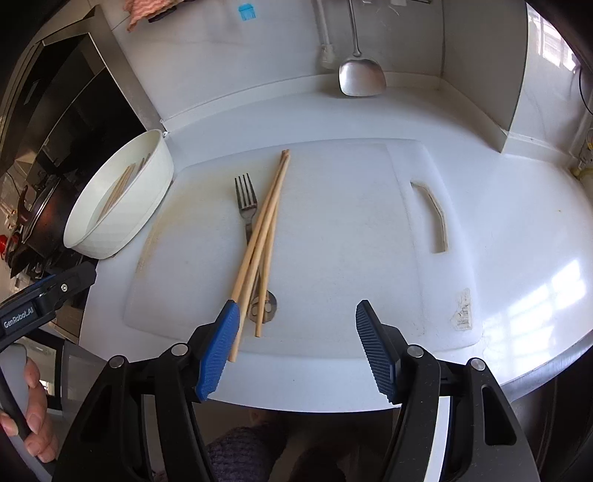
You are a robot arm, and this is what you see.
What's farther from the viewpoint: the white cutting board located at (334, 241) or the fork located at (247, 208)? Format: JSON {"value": "fork"}
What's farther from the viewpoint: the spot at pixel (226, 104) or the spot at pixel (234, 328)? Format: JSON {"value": "spot at pixel (226, 104)"}
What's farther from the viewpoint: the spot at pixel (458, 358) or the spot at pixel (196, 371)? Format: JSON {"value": "spot at pixel (458, 358)"}
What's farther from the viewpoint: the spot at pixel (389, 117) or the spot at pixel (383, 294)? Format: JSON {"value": "spot at pixel (389, 117)"}
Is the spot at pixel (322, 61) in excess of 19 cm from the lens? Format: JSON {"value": true}
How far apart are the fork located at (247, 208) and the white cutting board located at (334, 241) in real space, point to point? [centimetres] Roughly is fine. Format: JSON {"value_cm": 11}
